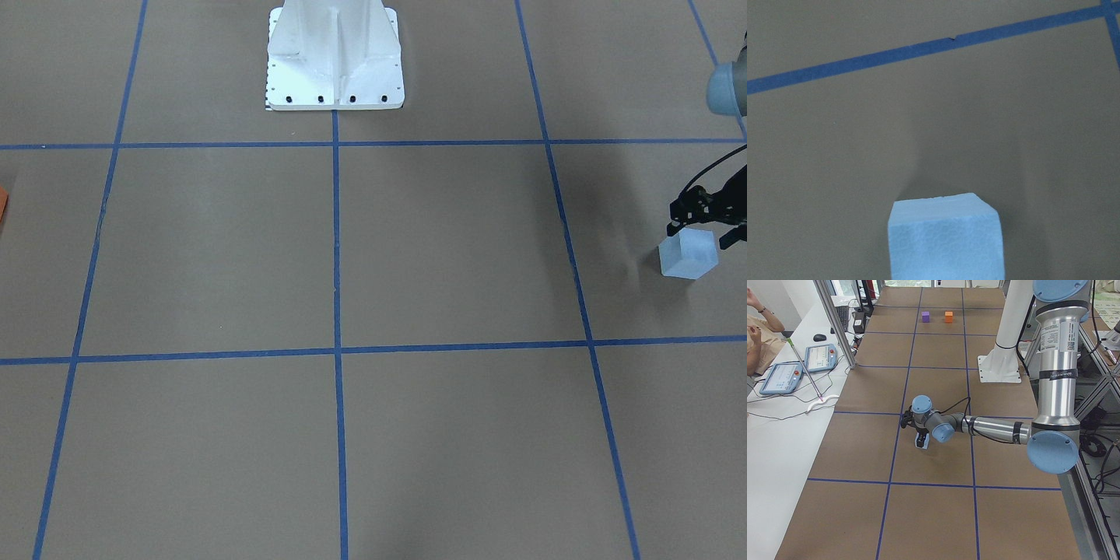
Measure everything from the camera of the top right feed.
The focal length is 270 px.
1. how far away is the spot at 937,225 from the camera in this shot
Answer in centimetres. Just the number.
14.0
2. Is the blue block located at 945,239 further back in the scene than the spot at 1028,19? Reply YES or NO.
NO
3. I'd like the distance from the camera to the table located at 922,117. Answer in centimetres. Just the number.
20.5
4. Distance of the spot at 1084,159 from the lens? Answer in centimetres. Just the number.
21.8
